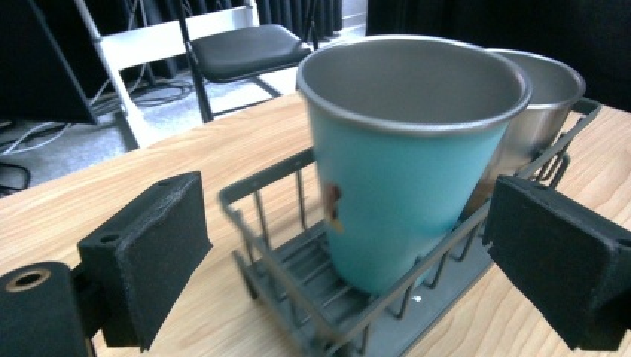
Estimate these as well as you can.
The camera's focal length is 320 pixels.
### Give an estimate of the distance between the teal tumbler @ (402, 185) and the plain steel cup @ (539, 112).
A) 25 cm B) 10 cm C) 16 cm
B) 10 cm

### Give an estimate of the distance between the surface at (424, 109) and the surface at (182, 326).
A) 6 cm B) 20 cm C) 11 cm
B) 20 cm

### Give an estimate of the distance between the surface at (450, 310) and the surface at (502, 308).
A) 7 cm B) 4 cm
B) 4 cm

